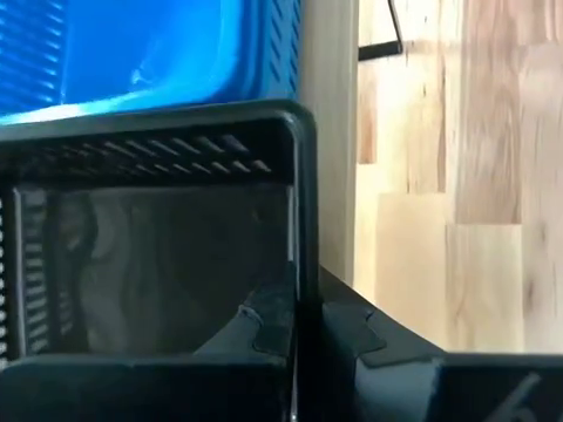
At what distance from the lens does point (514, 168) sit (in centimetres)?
24.8

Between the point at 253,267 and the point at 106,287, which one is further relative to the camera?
the point at 106,287

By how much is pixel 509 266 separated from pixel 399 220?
0.241 feet

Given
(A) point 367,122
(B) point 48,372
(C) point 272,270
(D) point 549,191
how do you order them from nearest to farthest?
(B) point 48,372 → (C) point 272,270 → (D) point 549,191 → (A) point 367,122

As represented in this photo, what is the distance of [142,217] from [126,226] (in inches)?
0.43

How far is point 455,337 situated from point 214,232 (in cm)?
18.5

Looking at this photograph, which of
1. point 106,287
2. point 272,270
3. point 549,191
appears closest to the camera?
point 272,270

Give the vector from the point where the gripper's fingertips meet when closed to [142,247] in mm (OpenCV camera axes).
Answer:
(-73, -2, 70)

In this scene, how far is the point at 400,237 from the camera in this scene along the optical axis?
274 mm

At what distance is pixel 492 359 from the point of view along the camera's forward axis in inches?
1.43

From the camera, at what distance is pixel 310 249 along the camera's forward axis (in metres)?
0.09

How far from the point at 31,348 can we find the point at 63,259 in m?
0.05

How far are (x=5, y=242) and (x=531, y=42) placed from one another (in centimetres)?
33.6

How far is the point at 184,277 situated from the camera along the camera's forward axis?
17.2cm

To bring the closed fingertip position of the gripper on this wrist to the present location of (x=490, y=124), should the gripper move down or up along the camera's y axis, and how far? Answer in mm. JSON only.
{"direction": "up", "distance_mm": 77}

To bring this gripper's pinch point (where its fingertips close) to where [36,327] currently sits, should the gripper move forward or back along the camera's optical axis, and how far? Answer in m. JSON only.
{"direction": "forward", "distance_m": 0.081}

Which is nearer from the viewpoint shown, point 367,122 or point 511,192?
point 511,192

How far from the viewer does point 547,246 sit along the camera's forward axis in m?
0.24

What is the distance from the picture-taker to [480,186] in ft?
0.84

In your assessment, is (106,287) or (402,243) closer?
(106,287)

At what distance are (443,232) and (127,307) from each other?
0.673ft

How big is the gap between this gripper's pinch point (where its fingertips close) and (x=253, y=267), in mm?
53

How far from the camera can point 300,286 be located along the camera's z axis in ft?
0.28

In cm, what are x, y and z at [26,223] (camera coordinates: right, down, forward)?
(-13.7, 0.7, 19.7)

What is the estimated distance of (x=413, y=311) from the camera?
0.27 meters

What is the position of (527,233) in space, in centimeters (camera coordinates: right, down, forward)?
(15.4, 1.4, 24.2)

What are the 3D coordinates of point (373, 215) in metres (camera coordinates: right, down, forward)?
(0.068, 0.003, 0.283)
